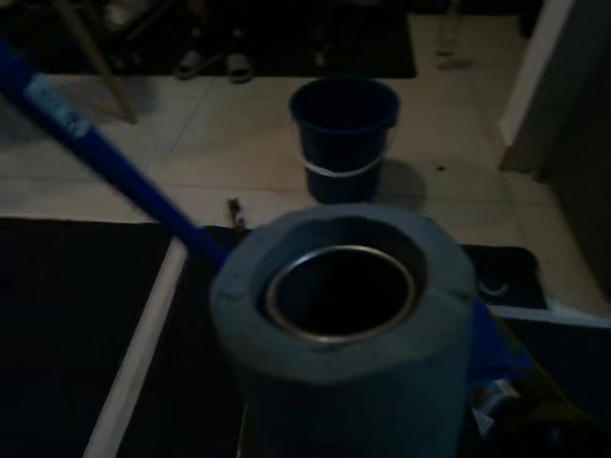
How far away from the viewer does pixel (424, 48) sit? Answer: 162.4 cm or so.
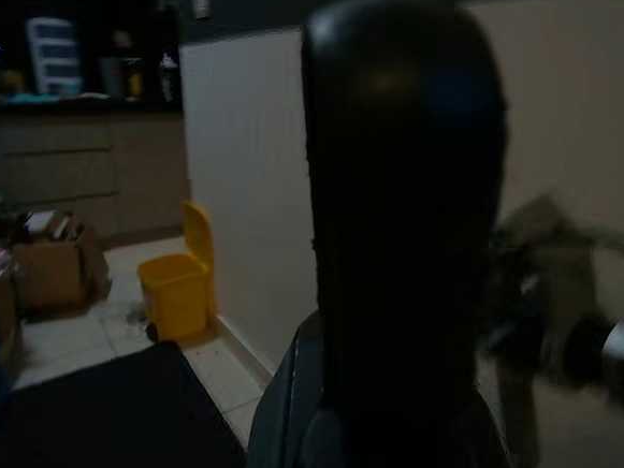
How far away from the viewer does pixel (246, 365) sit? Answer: 130.7 cm or so.
